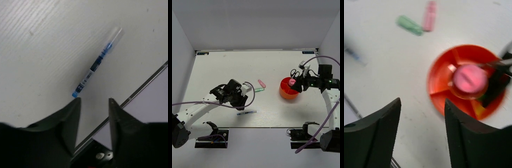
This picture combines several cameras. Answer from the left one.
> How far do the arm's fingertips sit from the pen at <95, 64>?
The gap from the gripper tips to the pen at <95, 64> is around 10.1cm.
